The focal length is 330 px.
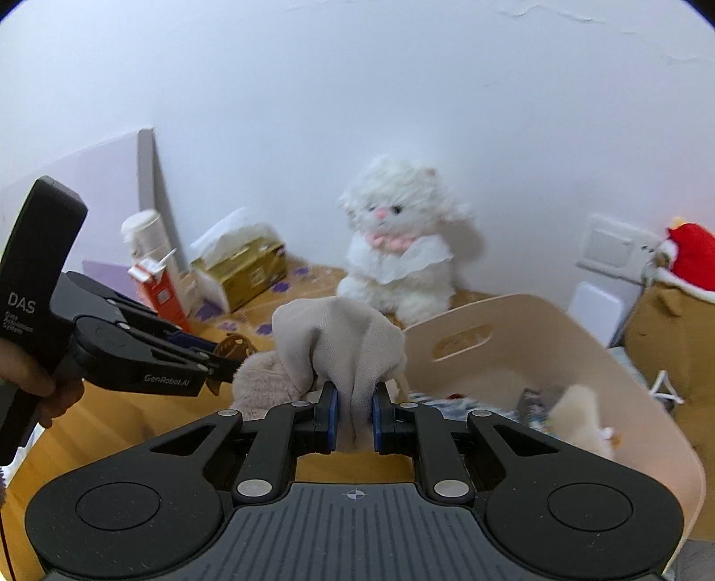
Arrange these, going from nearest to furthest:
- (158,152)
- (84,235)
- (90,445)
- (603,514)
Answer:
(603,514)
(90,445)
(158,152)
(84,235)

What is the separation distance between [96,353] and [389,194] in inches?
13.32

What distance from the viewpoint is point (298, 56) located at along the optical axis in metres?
0.367

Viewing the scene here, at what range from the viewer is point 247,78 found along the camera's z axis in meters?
0.403

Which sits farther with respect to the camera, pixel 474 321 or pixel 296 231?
pixel 296 231

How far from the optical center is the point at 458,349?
360 mm

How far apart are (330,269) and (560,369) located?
40.4 centimetres

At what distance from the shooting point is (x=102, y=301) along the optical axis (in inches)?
6.29

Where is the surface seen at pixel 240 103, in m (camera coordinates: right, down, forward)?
(-0.184, -0.333, 0.433)

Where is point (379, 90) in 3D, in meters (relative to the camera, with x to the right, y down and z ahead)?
(0.032, -0.296, 0.376)

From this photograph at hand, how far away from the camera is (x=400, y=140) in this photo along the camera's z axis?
41.3 centimetres

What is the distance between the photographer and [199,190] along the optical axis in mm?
559

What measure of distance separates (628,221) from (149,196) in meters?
0.849

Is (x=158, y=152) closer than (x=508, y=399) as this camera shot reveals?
No

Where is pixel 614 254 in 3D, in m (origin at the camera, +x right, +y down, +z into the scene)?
(0.397, -0.087, 0.390)

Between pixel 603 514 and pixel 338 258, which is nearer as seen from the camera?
pixel 603 514

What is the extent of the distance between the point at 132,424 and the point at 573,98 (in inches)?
27.35

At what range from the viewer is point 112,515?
3.9 centimetres

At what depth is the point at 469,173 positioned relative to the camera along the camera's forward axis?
0.413 meters

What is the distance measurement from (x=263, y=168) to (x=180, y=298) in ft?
0.813

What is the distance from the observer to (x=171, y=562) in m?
0.033

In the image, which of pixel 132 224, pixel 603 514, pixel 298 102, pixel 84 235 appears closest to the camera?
pixel 603 514

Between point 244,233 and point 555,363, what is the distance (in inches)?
18.70
